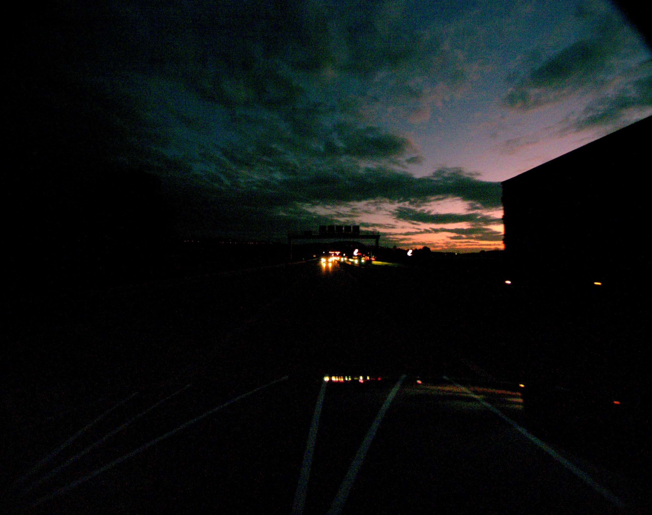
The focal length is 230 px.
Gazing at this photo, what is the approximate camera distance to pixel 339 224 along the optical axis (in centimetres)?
5337

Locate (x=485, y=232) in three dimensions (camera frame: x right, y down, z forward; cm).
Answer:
(587, -102, 851)

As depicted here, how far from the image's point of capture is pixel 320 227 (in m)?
53.0

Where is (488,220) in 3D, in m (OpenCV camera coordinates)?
(5.87, -1.42, 8.33)

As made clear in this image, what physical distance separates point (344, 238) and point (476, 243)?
145 feet

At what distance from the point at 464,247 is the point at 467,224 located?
978 mm

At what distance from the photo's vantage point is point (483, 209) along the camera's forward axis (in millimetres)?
8620

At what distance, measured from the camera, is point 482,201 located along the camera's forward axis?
28.3ft

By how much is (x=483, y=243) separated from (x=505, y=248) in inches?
41.7

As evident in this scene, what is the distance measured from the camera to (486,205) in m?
8.38

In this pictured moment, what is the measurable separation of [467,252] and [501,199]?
2.57 metres

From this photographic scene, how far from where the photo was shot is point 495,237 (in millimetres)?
7978

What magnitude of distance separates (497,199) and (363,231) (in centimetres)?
4451

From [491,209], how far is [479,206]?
0.66 meters

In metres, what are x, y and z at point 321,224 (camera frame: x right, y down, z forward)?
(-1.28, -7.94, 51.11)

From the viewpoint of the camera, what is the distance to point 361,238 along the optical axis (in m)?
52.9

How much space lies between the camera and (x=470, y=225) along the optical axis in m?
9.32

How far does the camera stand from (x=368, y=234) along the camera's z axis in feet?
171
